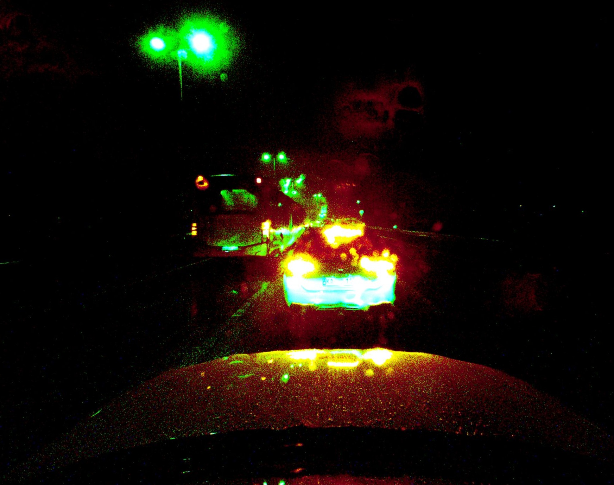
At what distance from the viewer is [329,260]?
15.9ft

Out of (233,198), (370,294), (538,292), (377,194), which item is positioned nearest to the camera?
(370,294)

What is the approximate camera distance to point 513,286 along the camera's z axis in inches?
298

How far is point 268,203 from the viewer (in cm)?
1108

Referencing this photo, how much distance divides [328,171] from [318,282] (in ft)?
5.20

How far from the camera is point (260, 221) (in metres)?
11.1

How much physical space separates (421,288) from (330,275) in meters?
3.57

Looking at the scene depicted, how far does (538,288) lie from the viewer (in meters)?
7.20

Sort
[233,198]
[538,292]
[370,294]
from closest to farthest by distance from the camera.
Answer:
[370,294], [538,292], [233,198]

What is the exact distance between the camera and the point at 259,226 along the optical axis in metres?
11.0

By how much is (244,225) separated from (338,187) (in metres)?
6.70

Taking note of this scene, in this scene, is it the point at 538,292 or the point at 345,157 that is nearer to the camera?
the point at 345,157

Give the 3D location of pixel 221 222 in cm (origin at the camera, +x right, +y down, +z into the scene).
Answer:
(-272, -65, 1107)

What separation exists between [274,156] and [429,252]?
33535 mm

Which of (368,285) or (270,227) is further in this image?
(270,227)

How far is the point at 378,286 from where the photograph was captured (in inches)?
189

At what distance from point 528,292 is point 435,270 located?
3.17 metres

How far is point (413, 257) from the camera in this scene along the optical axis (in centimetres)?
1388

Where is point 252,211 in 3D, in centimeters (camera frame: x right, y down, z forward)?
(-176, -100, 1112)

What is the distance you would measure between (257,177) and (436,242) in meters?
13.5

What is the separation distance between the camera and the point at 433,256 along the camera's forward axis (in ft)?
45.3

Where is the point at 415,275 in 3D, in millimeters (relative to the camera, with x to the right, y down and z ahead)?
(2973, 890, 9330)

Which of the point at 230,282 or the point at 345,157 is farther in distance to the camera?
the point at 230,282
